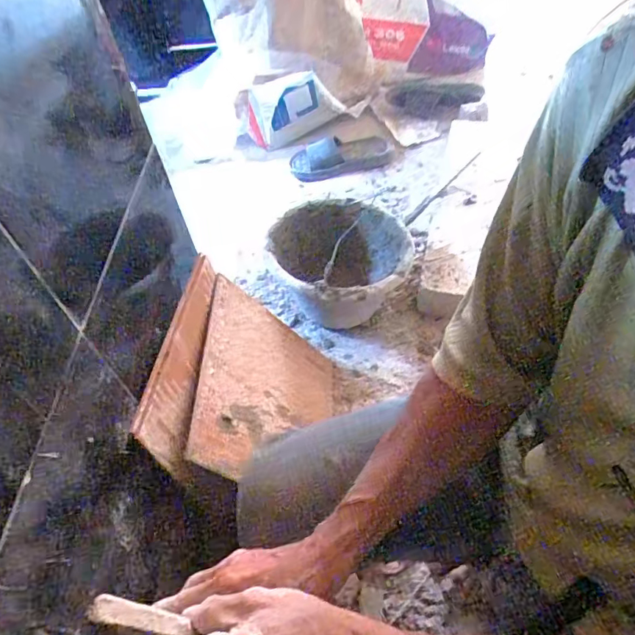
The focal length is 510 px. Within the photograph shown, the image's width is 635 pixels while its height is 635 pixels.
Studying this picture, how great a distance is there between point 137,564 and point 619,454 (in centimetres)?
45.5

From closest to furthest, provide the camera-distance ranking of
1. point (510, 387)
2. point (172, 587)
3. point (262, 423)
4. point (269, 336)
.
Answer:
point (510, 387) → point (172, 587) → point (262, 423) → point (269, 336)

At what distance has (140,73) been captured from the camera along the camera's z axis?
1.380m

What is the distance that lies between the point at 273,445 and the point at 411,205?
29.64 inches

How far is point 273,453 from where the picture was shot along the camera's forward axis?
2.283ft

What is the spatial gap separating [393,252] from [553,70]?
102.5 centimetres

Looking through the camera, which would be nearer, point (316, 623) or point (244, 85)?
point (316, 623)

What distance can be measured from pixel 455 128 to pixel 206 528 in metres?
1.175

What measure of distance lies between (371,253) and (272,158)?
0.599 m

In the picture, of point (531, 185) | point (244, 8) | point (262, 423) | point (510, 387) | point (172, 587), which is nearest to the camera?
point (531, 185)

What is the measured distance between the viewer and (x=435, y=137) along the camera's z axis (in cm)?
146.4

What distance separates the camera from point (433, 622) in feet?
2.228

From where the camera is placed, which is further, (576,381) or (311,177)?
(311,177)

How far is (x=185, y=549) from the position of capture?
21.61 inches

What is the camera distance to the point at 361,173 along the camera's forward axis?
1349 mm

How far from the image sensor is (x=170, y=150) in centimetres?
147.6

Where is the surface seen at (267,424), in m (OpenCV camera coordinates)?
(-0.072, 0.152, 0.721)

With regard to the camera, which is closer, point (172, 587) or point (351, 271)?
point (172, 587)

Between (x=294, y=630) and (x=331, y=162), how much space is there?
3.864 ft

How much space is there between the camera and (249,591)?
35.7 centimetres

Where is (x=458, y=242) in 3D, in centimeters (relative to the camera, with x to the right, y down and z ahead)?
(28.7, -15.4, 103.5)

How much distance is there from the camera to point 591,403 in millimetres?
319

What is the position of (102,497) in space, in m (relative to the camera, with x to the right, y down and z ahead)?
(-0.215, 0.180, 0.508)
